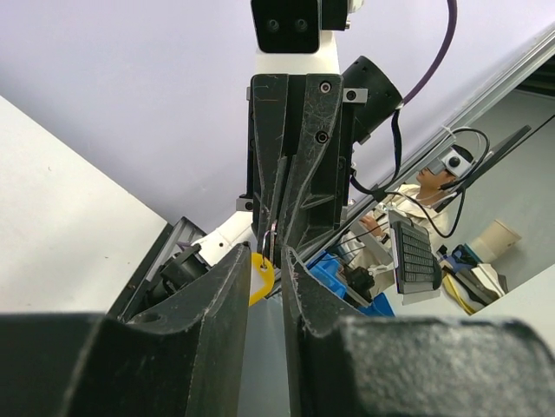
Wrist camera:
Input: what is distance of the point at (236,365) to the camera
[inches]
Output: It's about 4.1in away.
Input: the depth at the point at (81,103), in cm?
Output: It's roughly 75.7cm from the lens.
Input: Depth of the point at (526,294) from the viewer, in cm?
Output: Estimated at 214.5cm.
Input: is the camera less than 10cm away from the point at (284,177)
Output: no
